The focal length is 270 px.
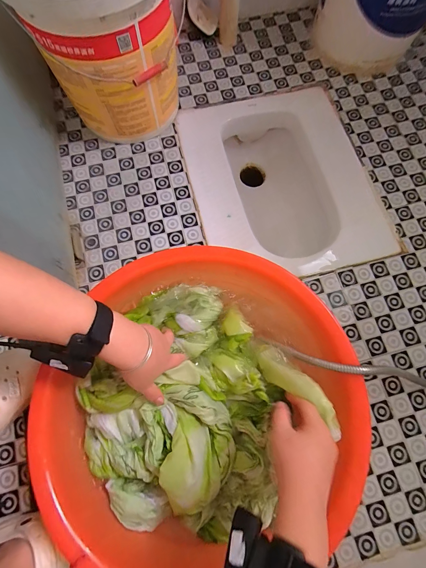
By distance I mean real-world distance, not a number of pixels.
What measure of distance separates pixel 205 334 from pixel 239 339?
60mm

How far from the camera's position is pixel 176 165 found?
657 millimetres

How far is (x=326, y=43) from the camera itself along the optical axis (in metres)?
0.71

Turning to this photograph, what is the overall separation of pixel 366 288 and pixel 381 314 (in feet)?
0.19

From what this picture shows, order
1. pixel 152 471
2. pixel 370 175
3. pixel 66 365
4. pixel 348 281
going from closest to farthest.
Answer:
pixel 66 365 → pixel 152 471 → pixel 348 281 → pixel 370 175

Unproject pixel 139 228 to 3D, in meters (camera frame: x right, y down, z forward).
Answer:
(-0.169, -0.128, 0.608)

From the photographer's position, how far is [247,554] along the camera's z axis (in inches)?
10.38

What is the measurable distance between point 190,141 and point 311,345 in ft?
1.85

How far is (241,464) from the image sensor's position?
1.362 ft

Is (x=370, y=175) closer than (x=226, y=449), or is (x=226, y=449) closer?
(x=226, y=449)

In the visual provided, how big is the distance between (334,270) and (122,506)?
22.23 inches

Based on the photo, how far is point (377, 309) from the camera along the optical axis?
560mm

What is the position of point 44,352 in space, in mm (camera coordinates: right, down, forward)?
(-206, 85, 325)

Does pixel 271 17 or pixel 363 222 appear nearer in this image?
pixel 363 222

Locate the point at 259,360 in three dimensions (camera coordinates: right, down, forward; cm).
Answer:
(8.1, 13.2, 45.9)

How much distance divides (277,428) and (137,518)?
0.829ft

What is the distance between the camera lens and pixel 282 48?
75.0cm

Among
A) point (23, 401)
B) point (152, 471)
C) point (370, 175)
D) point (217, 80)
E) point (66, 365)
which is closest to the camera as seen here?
point (66, 365)

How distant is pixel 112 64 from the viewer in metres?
0.47

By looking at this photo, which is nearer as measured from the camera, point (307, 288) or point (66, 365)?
point (66, 365)

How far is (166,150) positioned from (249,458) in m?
0.68

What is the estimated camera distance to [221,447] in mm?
417

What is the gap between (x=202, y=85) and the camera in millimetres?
716
